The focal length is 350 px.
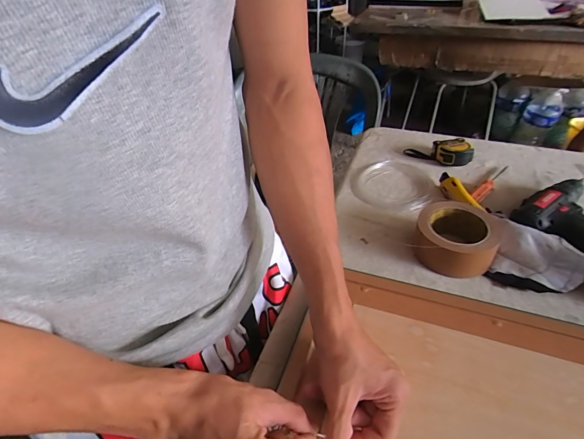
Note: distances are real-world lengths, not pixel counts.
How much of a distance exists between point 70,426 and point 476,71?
85.73 inches

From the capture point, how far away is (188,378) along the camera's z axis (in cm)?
27.5

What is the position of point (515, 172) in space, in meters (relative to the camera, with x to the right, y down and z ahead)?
(0.455, -0.095, 0.691)

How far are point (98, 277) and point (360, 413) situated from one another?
0.24m

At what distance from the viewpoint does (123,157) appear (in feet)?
0.60

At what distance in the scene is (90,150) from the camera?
0.559 feet

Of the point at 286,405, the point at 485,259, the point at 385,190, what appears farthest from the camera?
the point at 385,190

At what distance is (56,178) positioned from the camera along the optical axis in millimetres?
172

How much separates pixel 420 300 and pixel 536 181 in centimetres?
41.4

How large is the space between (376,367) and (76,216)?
24.9 cm

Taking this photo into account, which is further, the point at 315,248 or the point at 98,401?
the point at 315,248

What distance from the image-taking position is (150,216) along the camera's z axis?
0.711 feet

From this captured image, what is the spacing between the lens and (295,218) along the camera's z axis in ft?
1.06

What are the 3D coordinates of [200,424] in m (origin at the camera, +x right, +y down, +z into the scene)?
(-0.066, 0.148, 0.256)

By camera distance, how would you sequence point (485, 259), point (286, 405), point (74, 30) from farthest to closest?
point (485, 259) > point (286, 405) > point (74, 30)

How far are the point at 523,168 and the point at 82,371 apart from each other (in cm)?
78.6

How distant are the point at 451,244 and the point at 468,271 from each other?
42mm

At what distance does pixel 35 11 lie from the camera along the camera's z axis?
0.13 meters

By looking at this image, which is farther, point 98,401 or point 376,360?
point 376,360

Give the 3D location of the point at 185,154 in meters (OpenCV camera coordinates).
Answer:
(-0.064, -0.039, 0.211)

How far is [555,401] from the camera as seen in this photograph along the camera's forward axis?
326 millimetres

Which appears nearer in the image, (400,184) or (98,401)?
(98,401)

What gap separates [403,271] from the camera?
483mm
